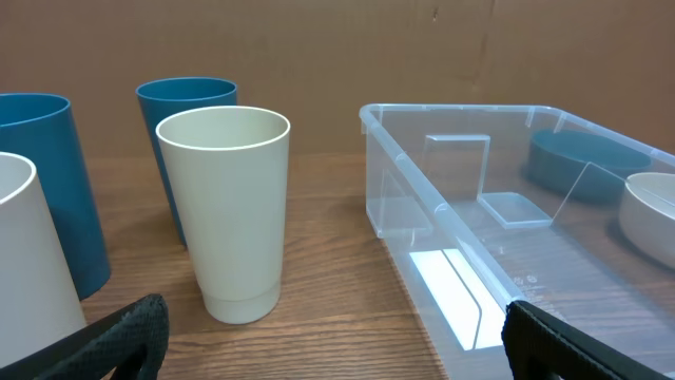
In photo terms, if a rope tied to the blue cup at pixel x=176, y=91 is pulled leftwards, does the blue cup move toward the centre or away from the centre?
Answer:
away from the centre
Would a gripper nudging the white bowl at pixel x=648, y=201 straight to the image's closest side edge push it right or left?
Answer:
right
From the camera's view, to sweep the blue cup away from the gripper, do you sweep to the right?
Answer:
no
